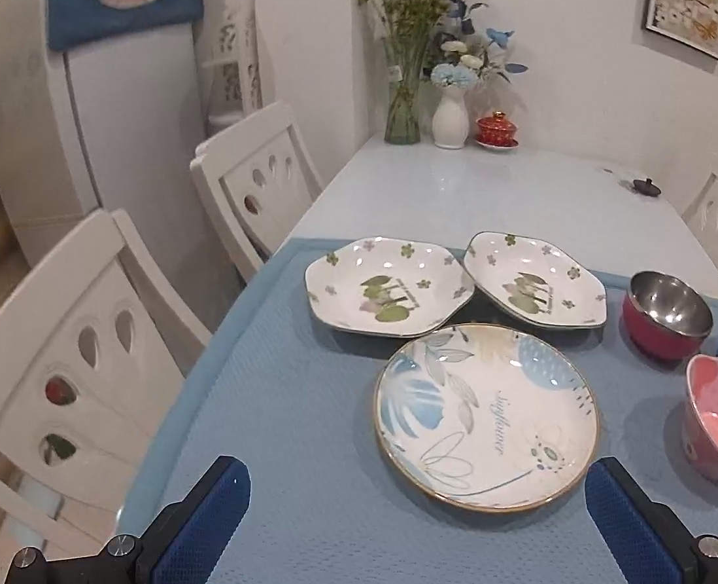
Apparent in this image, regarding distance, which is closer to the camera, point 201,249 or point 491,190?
point 491,190

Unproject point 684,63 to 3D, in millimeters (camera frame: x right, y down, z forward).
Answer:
(782, -634, 642)

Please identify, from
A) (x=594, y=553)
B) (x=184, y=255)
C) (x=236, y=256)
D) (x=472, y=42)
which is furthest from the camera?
(x=184, y=255)

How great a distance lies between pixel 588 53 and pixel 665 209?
0.43m

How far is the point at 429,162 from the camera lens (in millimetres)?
843

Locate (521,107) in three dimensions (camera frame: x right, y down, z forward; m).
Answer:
(0.396, -0.490, 0.895)

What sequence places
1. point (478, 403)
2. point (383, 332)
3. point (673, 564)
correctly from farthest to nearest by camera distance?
point (383, 332), point (478, 403), point (673, 564)

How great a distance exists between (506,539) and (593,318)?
25.7 cm

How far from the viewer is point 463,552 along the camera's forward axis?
22.8cm

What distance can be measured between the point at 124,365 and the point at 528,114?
3.326 feet

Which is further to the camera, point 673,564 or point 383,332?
point 383,332

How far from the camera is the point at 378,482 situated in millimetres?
279

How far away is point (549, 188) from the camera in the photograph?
2.386 ft

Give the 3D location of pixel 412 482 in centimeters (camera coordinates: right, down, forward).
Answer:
(3.8, 14.3, 27.5)

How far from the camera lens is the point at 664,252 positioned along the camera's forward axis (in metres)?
0.54

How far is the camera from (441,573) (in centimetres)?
21.7

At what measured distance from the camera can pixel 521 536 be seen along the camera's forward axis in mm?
230

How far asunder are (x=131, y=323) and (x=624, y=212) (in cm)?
85.2

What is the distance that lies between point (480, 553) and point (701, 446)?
0.668ft

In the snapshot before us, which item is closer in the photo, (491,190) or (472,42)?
(491,190)

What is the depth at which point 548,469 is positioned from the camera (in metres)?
0.26

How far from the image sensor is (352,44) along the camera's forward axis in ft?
2.49

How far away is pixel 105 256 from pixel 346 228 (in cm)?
35.1
